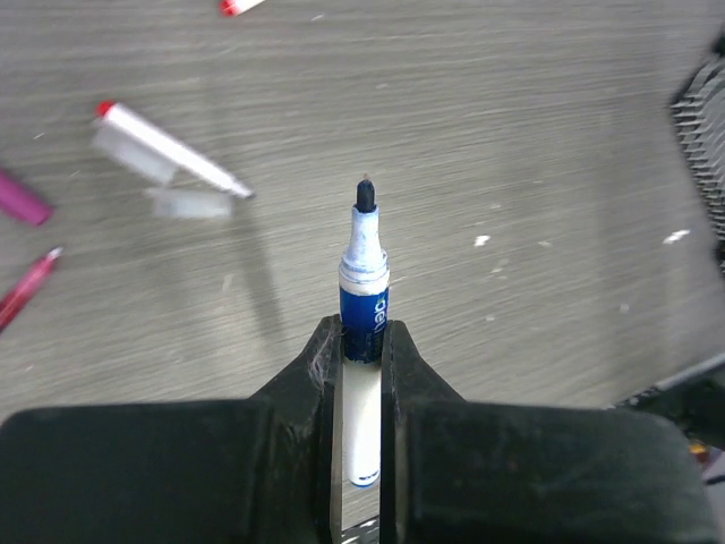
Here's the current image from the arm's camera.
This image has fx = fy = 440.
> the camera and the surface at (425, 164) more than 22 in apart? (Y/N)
N
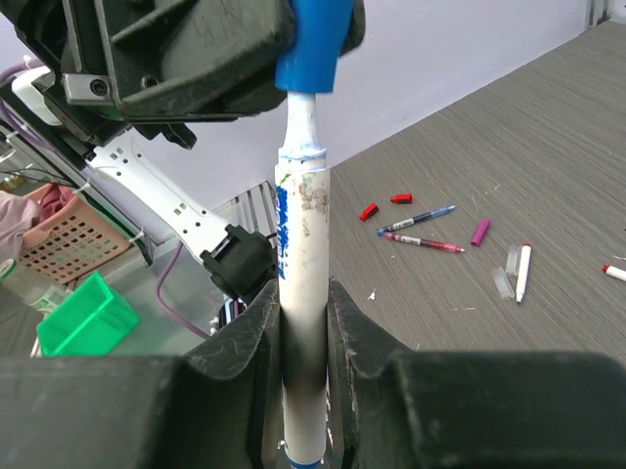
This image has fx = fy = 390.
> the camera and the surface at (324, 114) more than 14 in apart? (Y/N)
Y
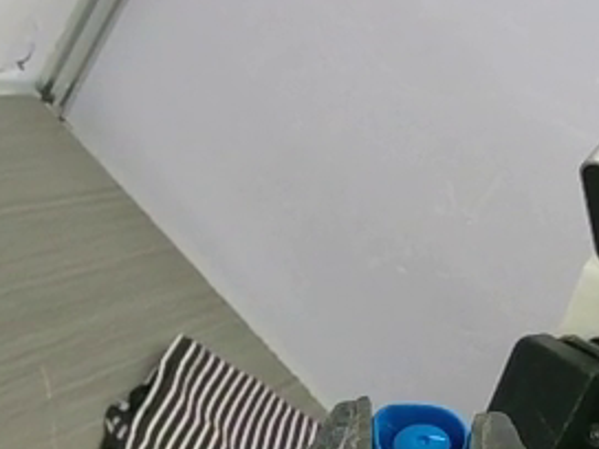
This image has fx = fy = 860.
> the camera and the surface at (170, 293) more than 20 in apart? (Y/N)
Y
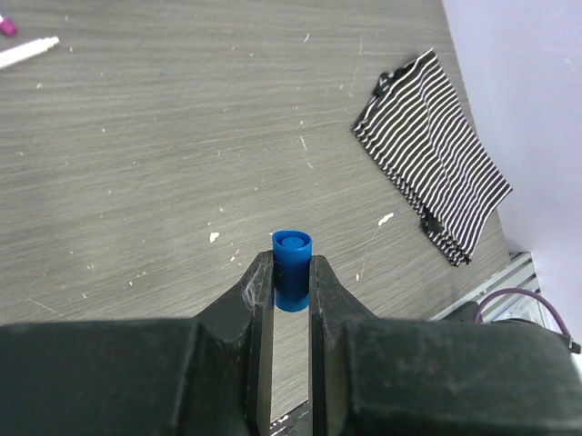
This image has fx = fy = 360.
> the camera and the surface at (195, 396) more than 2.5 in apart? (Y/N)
N
